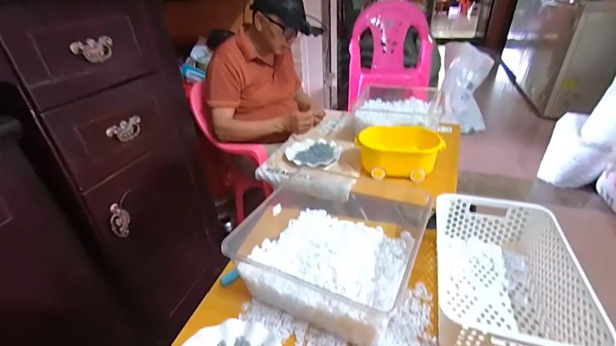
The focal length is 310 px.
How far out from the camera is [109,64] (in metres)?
0.654

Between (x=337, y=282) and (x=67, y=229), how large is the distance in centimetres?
56.4

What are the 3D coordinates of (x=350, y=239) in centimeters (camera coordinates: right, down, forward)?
(9.0, 14.3, 66.0)

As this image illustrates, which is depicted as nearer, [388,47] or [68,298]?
[68,298]

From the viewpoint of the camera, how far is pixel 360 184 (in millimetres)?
883

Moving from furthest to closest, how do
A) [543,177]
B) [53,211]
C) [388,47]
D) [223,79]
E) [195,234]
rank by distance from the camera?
[388,47] → [543,177] → [223,79] → [195,234] → [53,211]

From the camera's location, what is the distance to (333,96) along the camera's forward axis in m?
2.718

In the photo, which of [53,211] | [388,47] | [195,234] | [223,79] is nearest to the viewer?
[53,211]

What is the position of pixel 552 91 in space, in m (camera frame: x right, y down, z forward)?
(1.803, -0.599, 2.276)

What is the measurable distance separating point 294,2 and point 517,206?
0.960 metres

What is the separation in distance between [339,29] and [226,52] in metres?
1.521

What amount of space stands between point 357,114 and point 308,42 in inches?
65.20

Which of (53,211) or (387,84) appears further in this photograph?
(387,84)

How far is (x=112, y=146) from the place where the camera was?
687mm

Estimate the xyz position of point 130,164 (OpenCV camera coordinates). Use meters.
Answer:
(-0.424, -0.021, 0.737)

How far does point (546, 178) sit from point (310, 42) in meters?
1.851

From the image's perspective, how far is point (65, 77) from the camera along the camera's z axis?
1.911 feet

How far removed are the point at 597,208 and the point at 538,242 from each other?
135.3cm

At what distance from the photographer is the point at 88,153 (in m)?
0.640

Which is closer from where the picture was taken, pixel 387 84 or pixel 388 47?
pixel 387 84

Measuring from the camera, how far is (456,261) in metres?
0.636

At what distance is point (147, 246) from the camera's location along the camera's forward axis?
2.840 feet

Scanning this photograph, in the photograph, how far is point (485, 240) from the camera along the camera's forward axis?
0.664m
